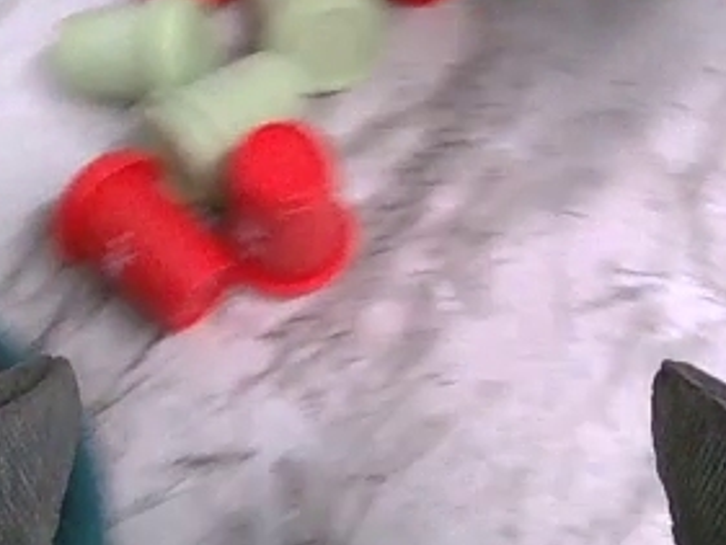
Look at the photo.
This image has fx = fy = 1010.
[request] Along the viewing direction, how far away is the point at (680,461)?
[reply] Close to 13.7 centimetres.
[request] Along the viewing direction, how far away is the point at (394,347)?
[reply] Close to 26.7 centimetres.
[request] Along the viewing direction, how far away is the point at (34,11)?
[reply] Close to 33.3 centimetres.
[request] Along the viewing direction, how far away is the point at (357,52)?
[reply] Close to 29.7 centimetres.
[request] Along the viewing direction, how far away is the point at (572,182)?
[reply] Close to 29.1 centimetres.
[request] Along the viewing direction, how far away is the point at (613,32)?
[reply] Close to 31.9 centimetres.
